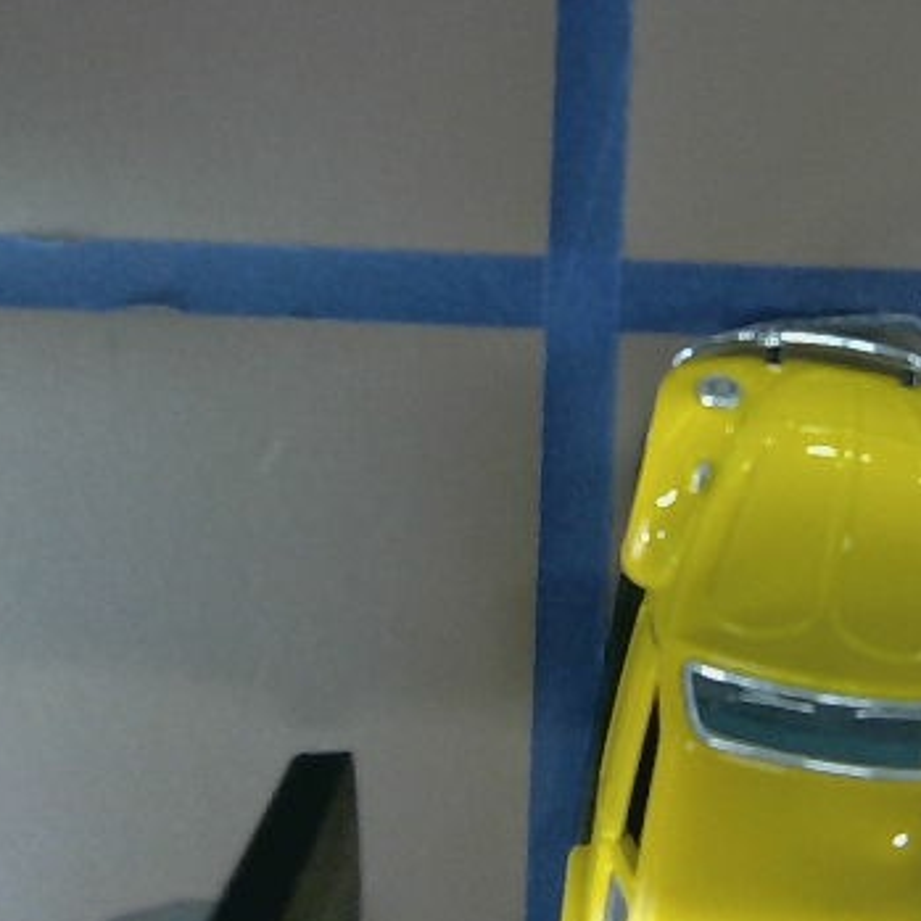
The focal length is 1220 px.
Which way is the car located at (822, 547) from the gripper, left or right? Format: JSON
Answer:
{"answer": "right"}
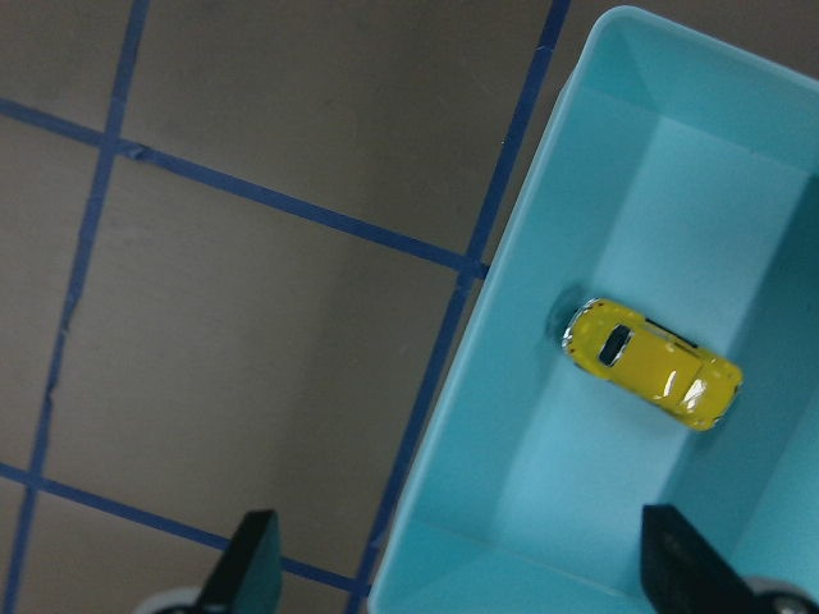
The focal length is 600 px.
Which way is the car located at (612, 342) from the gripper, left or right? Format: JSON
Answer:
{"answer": "right"}
